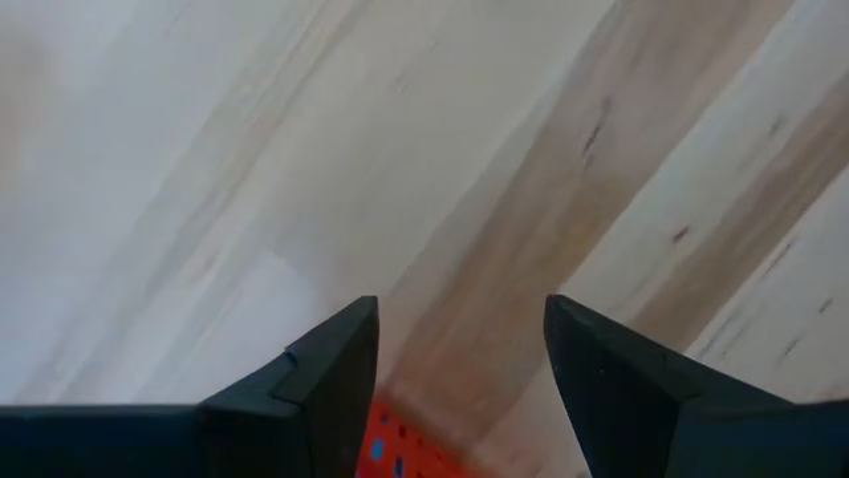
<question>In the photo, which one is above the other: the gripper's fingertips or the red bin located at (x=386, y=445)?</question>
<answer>The gripper's fingertips.</answer>
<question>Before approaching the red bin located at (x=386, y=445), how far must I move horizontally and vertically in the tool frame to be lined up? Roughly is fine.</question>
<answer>2 centimeters to the left, 5 centimeters down.</answer>
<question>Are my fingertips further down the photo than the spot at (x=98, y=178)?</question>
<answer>Yes.</answer>
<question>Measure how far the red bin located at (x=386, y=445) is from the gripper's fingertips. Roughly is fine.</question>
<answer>Roughly 5 centimeters.</answer>
